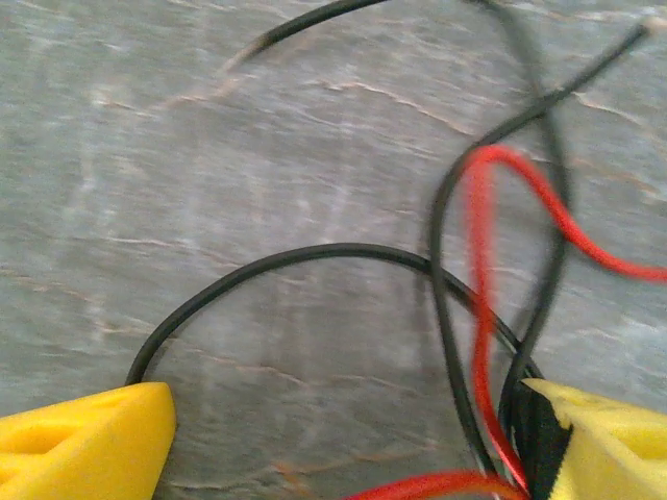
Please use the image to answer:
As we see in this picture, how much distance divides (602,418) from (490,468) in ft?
0.12

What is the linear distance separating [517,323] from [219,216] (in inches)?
3.15

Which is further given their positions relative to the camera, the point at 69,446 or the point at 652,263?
the point at 652,263

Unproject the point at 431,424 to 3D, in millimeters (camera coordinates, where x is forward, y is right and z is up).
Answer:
(99, 25, -42)

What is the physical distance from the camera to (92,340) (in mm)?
98

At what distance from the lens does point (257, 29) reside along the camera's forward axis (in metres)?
0.11

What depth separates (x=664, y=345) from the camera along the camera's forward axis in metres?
0.10

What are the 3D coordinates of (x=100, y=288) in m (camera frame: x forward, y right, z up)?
(0.099, -0.056, -0.009)

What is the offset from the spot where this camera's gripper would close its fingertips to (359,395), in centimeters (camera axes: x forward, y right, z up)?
(0.6, 0.6, 0.0)

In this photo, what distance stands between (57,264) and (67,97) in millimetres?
43

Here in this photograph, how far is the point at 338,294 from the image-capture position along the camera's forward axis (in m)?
0.10

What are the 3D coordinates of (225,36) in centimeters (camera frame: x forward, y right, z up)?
(10.9, -2.7, 5.7)

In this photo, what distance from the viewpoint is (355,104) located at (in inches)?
4.27

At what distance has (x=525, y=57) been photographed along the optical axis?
11.2 centimetres

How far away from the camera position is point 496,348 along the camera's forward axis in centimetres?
10.2

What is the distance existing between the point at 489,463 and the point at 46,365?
0.356 ft

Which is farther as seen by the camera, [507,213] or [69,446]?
[507,213]

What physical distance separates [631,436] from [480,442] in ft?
0.12

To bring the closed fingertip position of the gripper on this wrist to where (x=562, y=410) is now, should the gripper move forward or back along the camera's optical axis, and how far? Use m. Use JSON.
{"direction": "back", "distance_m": 0.021}

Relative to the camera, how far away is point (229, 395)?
98 mm

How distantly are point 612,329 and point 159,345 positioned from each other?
4.48 inches

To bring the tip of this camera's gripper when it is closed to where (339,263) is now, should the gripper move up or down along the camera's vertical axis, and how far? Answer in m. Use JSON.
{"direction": "up", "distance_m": 0.032}

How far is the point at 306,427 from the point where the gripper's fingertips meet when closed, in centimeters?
1.1

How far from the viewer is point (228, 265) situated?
10.2 cm

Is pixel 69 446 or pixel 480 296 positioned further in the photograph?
pixel 480 296
